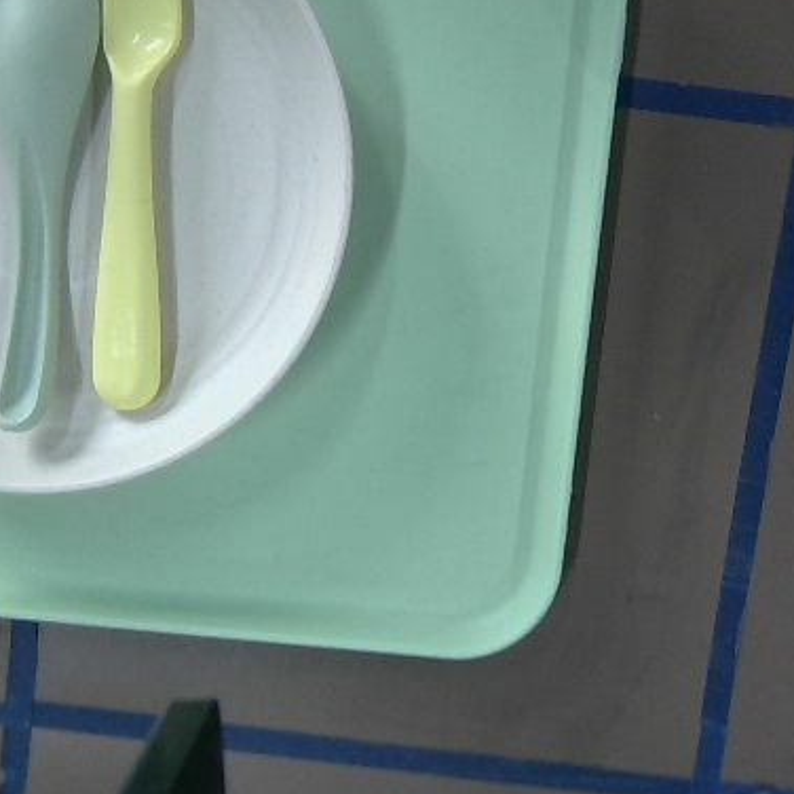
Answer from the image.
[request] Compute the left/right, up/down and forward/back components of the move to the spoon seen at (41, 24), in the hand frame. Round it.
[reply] About 0.13 m left, 0.15 m up and 0.15 m forward.
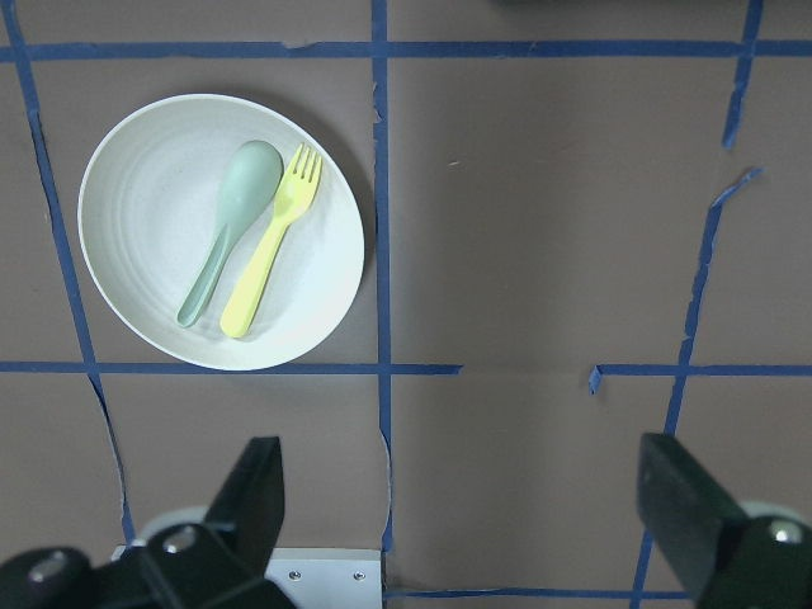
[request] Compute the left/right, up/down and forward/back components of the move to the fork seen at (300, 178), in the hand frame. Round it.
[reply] About 0.10 m left, 0.07 m up and 0.26 m forward.
